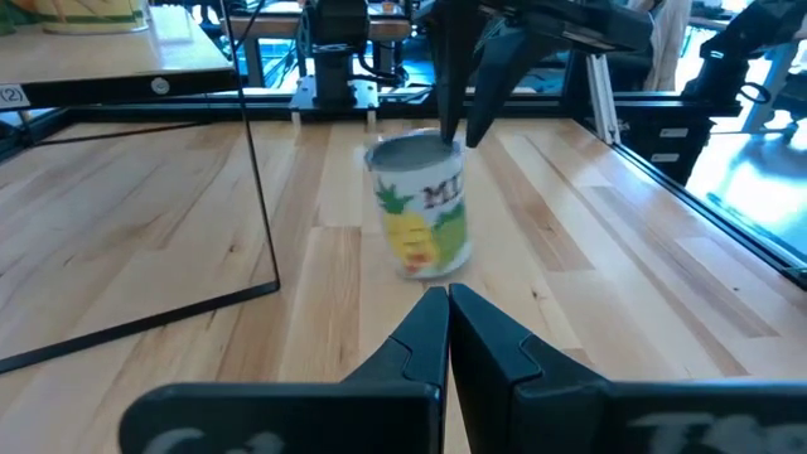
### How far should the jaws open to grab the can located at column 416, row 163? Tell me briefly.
Maybe 0.054 m.

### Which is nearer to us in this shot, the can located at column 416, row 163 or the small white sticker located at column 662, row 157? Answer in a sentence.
The can is closest.

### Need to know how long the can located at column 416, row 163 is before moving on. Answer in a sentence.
It's 0.099 m long.

